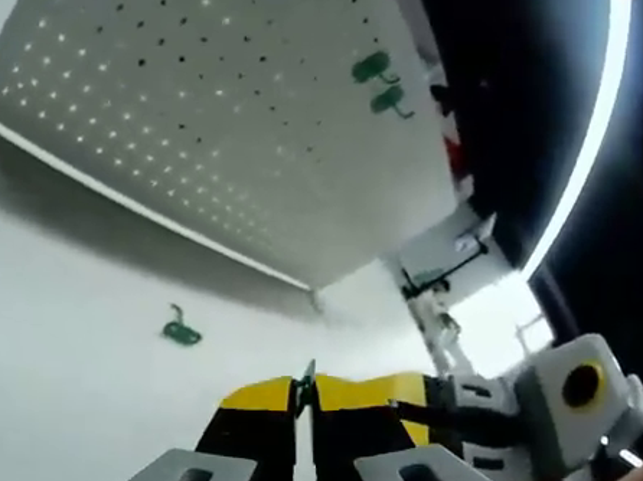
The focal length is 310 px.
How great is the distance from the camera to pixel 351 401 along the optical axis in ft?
0.280

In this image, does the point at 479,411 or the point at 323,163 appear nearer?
the point at 479,411

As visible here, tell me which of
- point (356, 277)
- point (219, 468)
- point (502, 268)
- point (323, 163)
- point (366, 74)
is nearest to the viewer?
point (219, 468)

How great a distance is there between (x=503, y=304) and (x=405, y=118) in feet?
17.234

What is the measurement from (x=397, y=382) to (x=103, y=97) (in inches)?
12.27

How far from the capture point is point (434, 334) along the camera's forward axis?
340.8 centimetres

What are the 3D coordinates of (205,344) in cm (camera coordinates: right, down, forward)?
(-13.2, 12.2, 32.2)

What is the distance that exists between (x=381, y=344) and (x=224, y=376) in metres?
0.742

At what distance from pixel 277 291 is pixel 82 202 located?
1.216 feet

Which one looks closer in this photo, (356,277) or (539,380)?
(539,380)

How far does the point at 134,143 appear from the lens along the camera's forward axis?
0.257 m

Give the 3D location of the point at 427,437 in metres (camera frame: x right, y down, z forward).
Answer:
(0.048, 0.085, 0.108)

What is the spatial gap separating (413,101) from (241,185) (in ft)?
0.776

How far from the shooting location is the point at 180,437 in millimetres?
219

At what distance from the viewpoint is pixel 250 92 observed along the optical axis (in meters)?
0.264

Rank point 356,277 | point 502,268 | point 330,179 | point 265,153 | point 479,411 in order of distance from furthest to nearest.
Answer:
1. point 502,268
2. point 356,277
3. point 330,179
4. point 265,153
5. point 479,411

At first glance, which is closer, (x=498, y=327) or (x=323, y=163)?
(x=323, y=163)

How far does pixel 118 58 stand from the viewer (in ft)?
0.597

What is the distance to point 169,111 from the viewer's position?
24.7 centimetres

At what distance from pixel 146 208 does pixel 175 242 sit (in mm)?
61

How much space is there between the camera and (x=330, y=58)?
10.26 inches

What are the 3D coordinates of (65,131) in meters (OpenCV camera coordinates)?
(-0.248, -0.106, 0.207)

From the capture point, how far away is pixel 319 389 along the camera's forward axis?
95 millimetres
